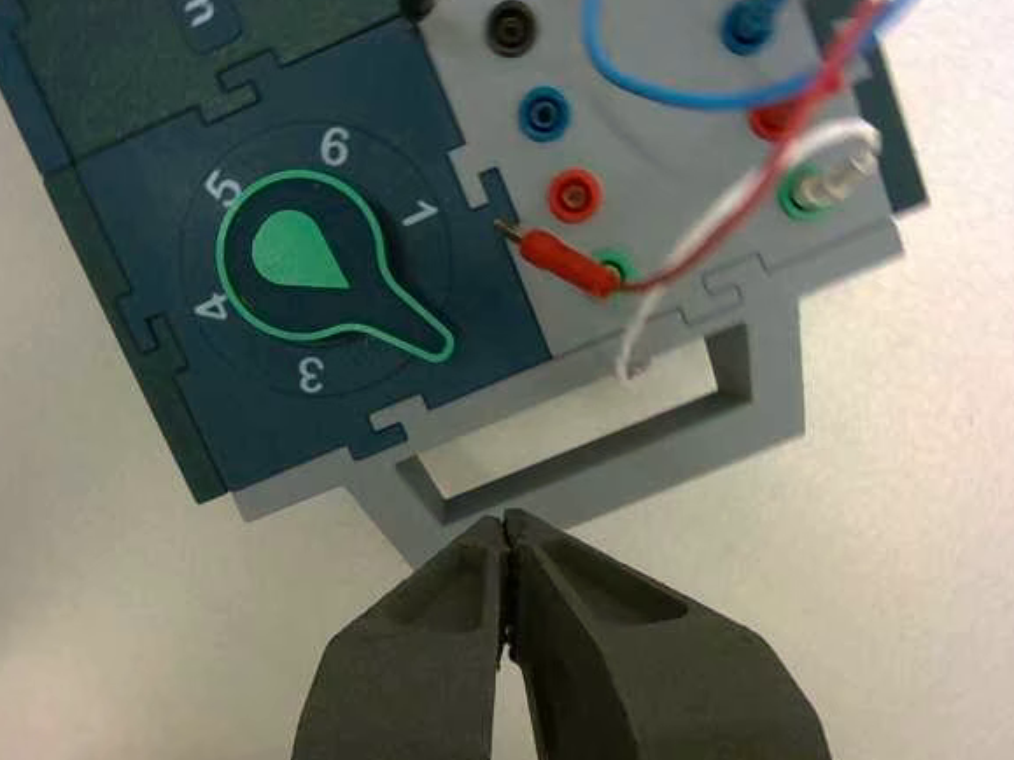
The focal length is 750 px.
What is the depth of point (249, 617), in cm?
30.9
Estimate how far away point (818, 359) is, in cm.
28.9
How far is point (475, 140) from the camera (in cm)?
19.6
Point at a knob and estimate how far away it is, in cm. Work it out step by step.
Location: (309, 261)
Endpoints: (260, 330), (386, 248)
Apparent size = sqrt((386 - 260)^2 + (330 - 248)^2) = 150 px
True size: about 3.7 cm
Depth = focal length * true size / apparent size = 750 * 3.7 / 150 = 18.5 cm
